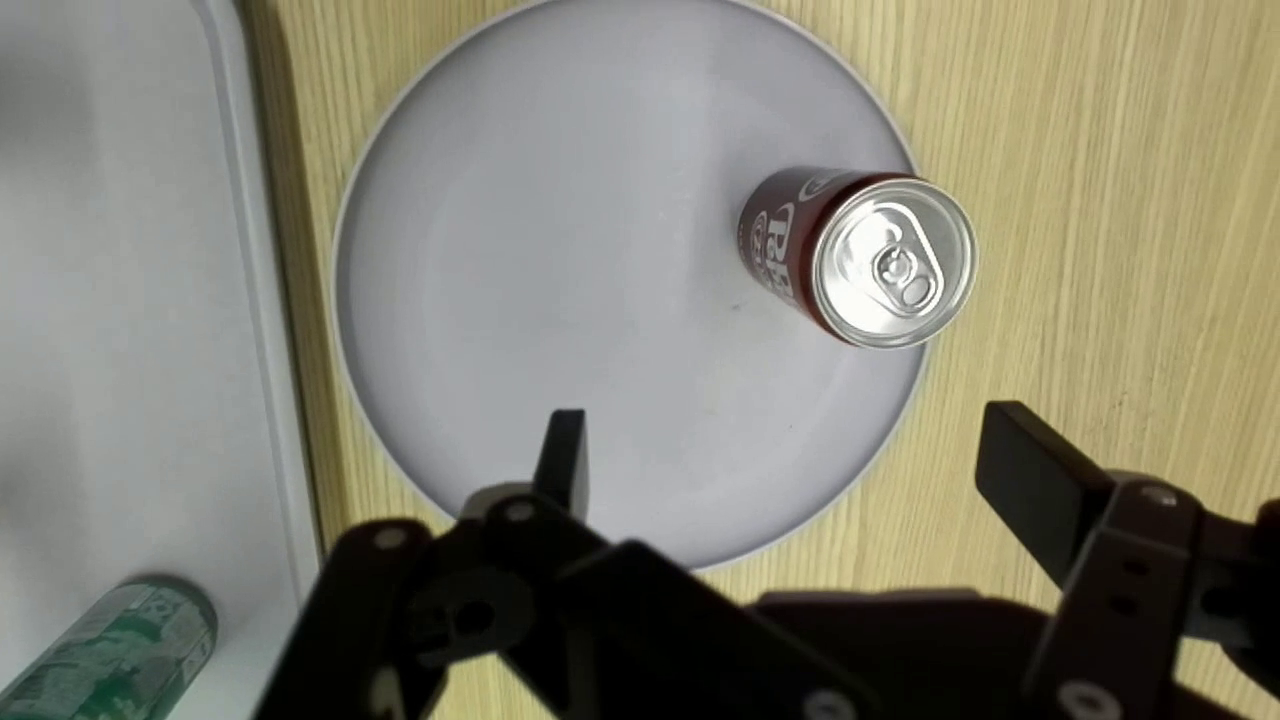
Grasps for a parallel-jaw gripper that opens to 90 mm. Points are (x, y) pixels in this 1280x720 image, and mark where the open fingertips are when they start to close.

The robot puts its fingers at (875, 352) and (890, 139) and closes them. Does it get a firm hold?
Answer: Yes

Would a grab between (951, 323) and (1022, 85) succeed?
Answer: No

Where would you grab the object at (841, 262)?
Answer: [[810, 352], [909, 145]]

